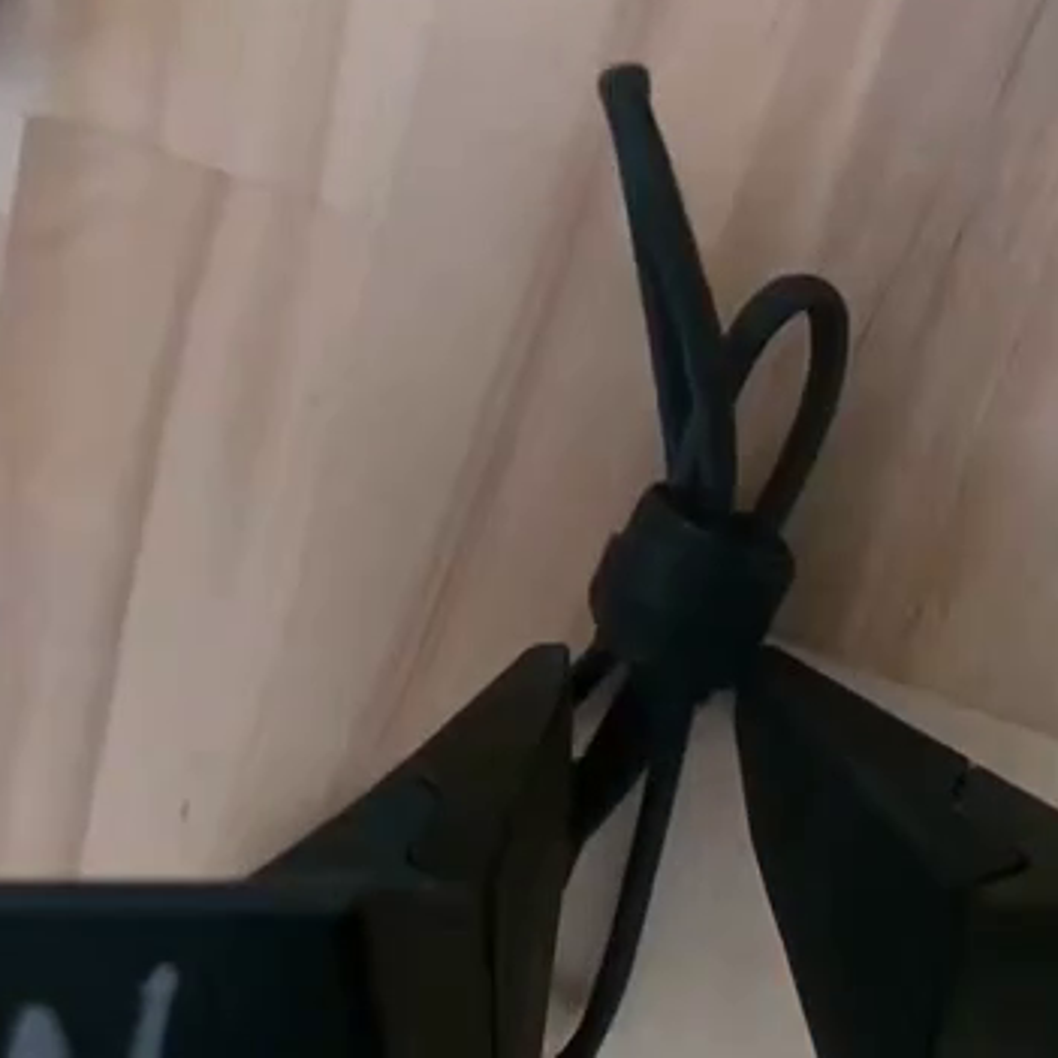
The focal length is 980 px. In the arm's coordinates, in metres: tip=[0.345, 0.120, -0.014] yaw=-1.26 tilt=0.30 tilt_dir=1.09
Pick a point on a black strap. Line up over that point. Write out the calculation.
Black strap: at (694, 571)
Spot straight below the gripper: (661, 695)
Gap right in the picture ≈ 0.004 m
Gap up in the picture ≈ 0.016 m
Picture right, in the arm's axes = (cos(yaw), sin(yaw)) = (cos(-1.26), sin(-1.26)) = (0.306, -0.952)
Picture up, in the arm's axes = (-sin(yaw), cos(yaw)) = (0.952, 0.306)
Move = gap right · picture right + gap up · picture up = 0.004 · (0.306, -0.952) + 0.016 · (0.952, 0.306) = (0.016, 0.001) m
Goal = tip + move = (0.345, 0.120) + (0.016, 0.001) = (0.361, 0.121) m
Distance to move = √(0.016² + 0.001²) = 0.016 m
Lined up before moving (within 0.02 m)? 0.016 < 0.02, so yes
